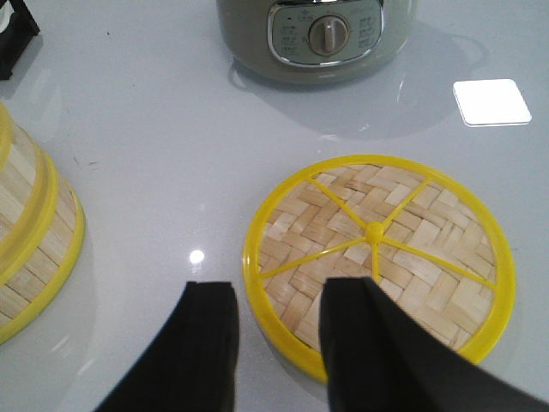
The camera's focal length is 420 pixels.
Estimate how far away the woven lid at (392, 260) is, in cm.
34.4
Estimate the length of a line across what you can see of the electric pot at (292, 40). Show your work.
Real size ≈ 21.1 cm
Edges: (226, 41), (405, 41)
Apparent size = 405 - 226 = 179 px
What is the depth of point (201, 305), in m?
0.101
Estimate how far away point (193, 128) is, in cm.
49.4
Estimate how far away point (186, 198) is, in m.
0.430
